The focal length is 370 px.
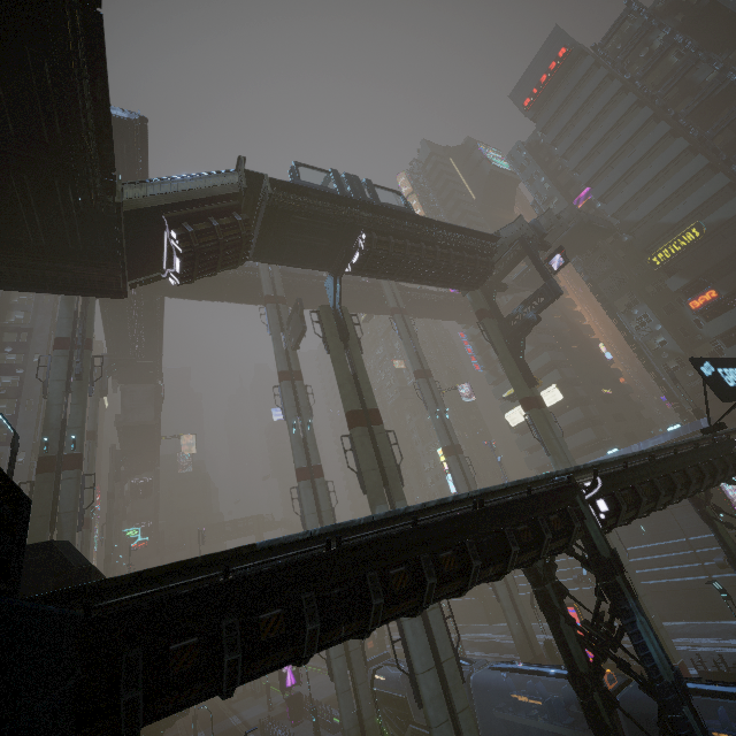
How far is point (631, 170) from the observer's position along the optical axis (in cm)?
4278

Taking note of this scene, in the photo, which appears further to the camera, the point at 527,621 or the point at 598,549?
the point at 527,621

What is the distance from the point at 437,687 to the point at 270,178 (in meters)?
25.4

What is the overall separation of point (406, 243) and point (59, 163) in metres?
17.6

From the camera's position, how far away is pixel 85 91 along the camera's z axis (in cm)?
1176

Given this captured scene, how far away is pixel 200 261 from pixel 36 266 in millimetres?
6371

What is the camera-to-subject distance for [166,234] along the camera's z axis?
1692 cm

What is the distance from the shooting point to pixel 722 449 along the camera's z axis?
16906 mm

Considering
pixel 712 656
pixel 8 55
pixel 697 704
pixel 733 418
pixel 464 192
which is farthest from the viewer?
pixel 464 192

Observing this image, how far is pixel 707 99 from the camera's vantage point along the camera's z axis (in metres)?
38.9

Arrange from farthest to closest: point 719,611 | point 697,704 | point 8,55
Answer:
point 719,611 → point 697,704 → point 8,55

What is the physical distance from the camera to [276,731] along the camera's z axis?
32.4 m

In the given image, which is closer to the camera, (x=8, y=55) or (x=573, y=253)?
(x=8, y=55)

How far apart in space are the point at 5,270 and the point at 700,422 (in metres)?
45.9

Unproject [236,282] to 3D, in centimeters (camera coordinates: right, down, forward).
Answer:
(-1439, -936, 4022)

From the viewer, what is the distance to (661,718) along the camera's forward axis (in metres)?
9.48

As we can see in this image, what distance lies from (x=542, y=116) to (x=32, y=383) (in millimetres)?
73529

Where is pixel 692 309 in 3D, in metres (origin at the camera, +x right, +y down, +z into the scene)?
(33.30, -5.95, 37.72)

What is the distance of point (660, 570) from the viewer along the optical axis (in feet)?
105

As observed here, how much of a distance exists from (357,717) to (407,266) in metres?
28.9

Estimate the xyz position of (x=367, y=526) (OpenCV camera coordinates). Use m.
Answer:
(-0.01, 3.79, 8.81)

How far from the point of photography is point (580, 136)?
157 feet

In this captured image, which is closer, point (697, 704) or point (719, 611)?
point (697, 704)
